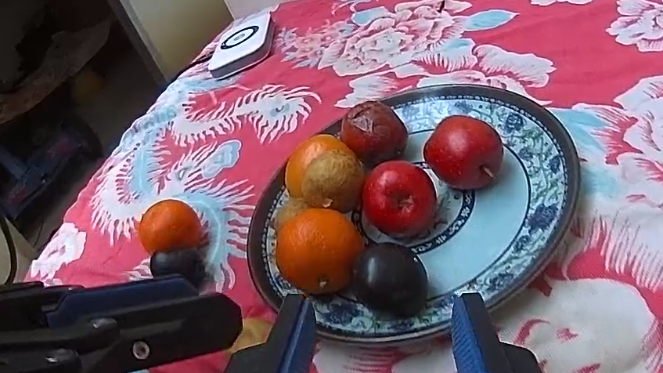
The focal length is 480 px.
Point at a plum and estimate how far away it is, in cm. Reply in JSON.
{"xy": [390, 280], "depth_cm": 16.1}
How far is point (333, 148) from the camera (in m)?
0.21
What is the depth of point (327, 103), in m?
0.32
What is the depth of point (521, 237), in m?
0.18
